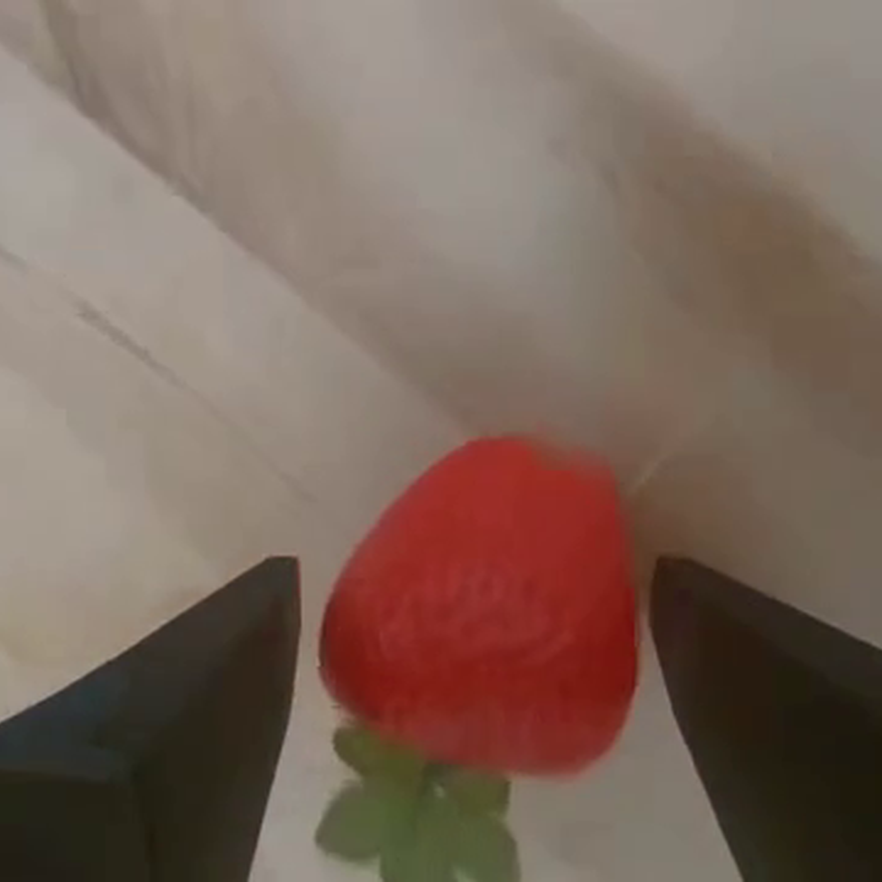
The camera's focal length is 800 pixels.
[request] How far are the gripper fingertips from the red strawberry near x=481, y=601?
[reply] 15 millimeters
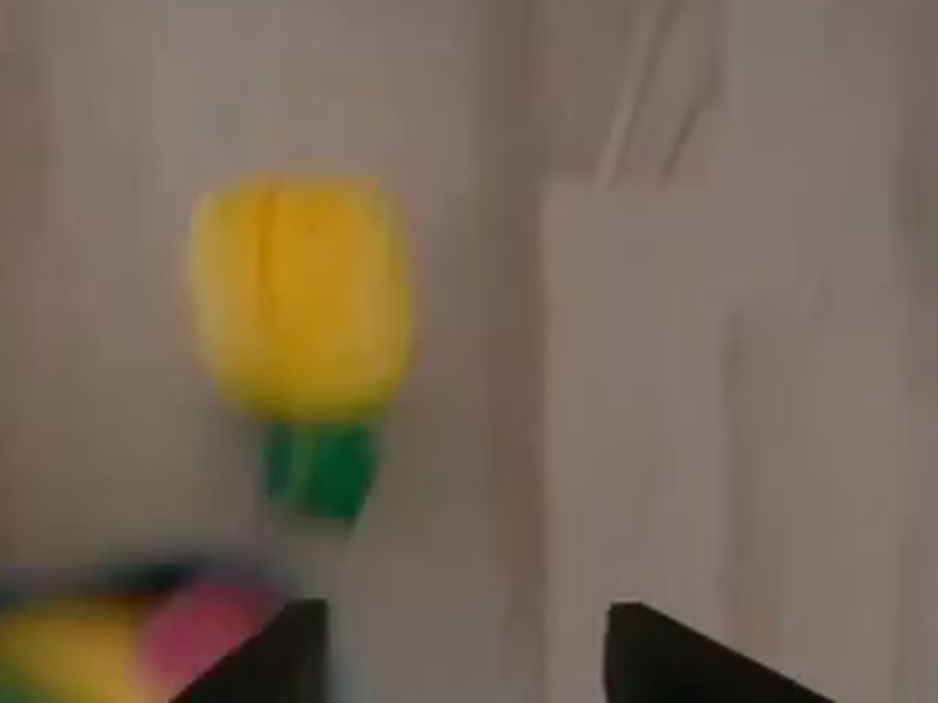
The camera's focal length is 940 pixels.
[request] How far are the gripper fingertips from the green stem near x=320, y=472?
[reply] 109 millimeters
